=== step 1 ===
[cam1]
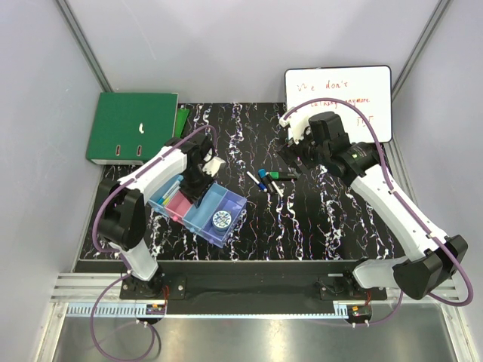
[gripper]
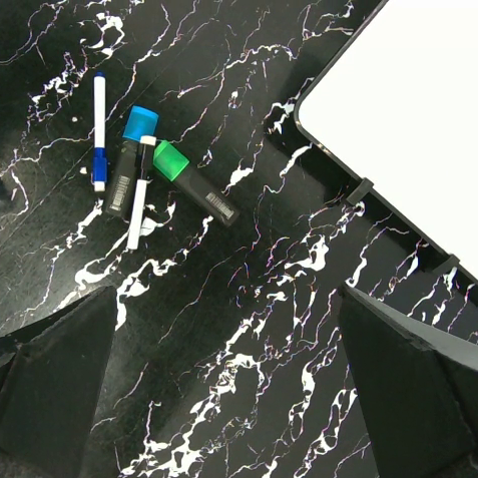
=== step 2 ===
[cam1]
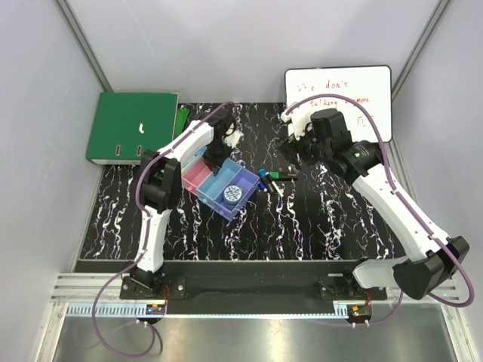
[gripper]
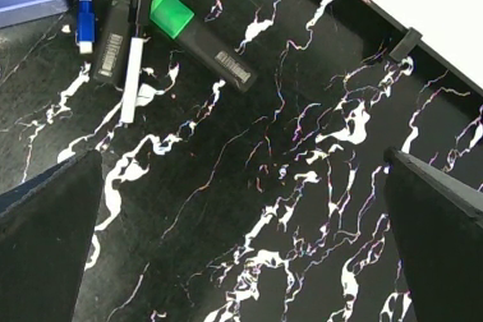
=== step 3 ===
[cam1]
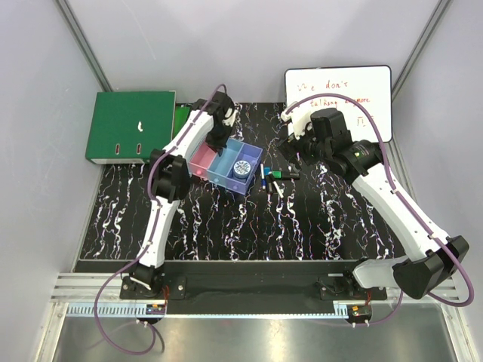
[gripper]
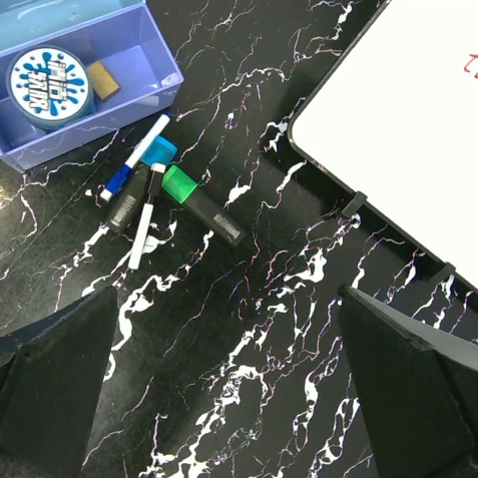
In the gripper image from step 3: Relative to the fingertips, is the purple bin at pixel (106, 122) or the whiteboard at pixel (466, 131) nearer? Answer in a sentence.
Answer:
The purple bin is nearer.
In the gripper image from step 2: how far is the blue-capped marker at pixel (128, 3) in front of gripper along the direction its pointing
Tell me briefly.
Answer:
22.7 cm in the pointing direction.
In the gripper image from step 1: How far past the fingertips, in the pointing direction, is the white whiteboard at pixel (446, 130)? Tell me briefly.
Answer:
Looks like 25.2 cm.
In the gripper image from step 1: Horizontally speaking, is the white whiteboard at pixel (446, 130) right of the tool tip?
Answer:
yes
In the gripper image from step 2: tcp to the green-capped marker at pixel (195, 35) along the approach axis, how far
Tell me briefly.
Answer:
21.7 cm along the approach axis.
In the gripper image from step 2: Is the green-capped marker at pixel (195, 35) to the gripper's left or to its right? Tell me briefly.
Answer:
Left.
